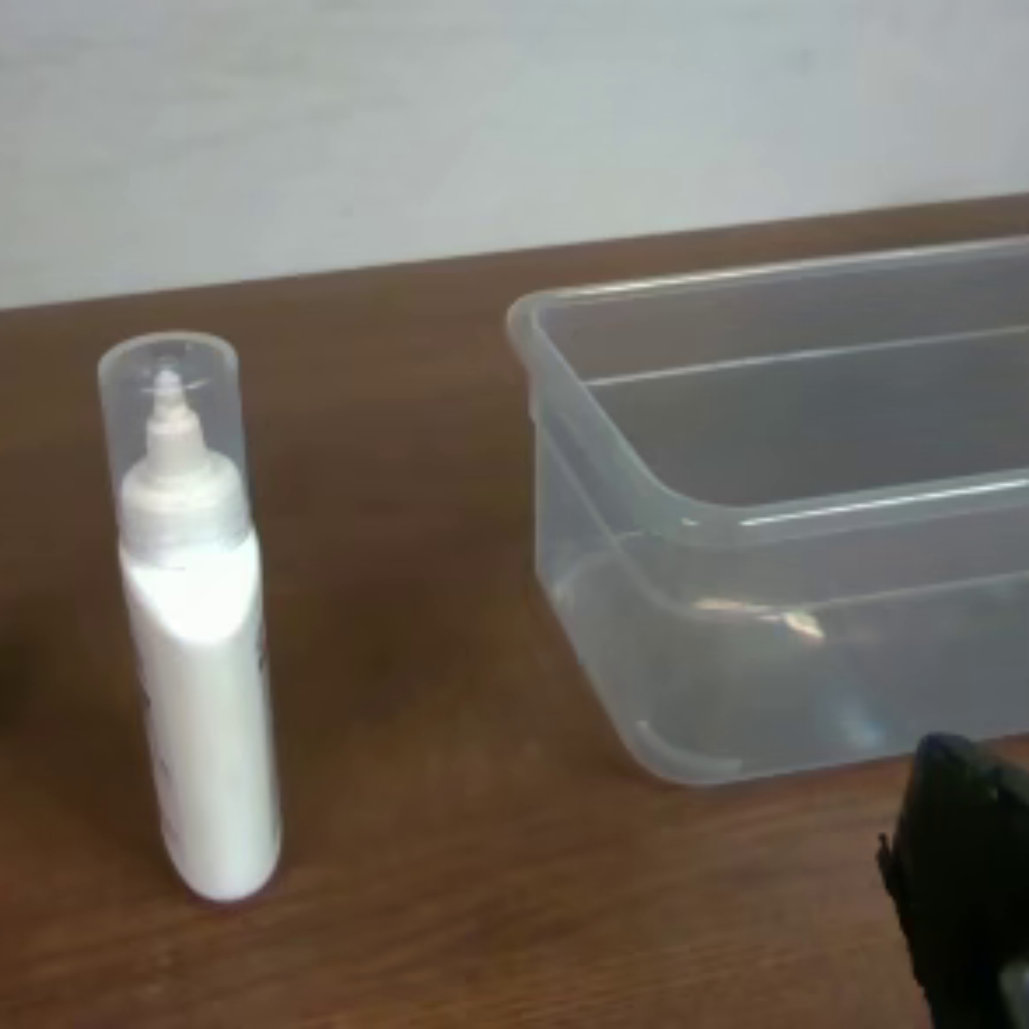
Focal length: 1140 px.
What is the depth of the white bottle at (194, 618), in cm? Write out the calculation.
Real size ≈ 2.9 cm
Edge pixels: (129, 624), (262, 613)
Apparent size = sqrt((262 - 129)^2 + (624 - 613)^2) = 133 px
Depth = focal length * real size / apparent size = 1140 * 2.9 / 133 = 24.9 cm
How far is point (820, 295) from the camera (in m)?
0.378
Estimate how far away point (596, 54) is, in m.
0.622
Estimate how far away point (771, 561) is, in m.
0.267
